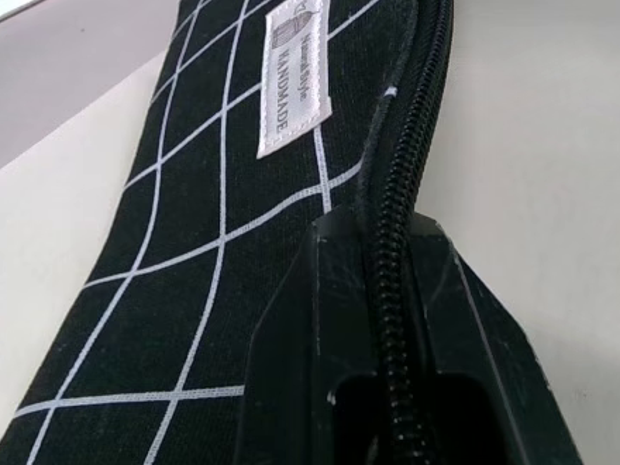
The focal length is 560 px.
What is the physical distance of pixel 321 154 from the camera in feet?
0.412

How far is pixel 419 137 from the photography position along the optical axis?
0.314 feet

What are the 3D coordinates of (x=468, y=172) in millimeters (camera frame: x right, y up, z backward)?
(47, 18, -163)

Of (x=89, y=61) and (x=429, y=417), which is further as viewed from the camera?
(x=89, y=61)

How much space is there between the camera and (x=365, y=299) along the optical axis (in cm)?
6.9

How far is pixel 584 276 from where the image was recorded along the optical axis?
128 millimetres

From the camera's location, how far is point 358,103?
12.3 centimetres

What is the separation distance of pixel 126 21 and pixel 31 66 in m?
0.077

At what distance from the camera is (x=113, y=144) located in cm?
25.9

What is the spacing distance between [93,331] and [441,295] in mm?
115

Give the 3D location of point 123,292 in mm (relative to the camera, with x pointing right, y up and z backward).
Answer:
(-53, -17, -159)

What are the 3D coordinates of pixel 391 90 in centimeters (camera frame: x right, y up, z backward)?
(1.6, 2.8, -10.9)

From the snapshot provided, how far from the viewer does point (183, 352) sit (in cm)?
12.9

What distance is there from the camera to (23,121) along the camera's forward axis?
0.324 meters

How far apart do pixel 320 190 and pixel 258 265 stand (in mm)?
23

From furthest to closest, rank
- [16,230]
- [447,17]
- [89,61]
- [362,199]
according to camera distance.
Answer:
[89,61] → [16,230] → [447,17] → [362,199]

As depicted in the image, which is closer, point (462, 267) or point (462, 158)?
point (462, 267)

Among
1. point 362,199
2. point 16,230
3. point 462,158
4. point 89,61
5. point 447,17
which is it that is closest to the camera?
point 362,199

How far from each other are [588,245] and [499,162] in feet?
0.128

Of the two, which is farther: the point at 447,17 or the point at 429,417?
the point at 447,17

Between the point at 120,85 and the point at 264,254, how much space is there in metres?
0.222

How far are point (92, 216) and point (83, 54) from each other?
7.98 inches

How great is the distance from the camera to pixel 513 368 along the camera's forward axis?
6.5 centimetres
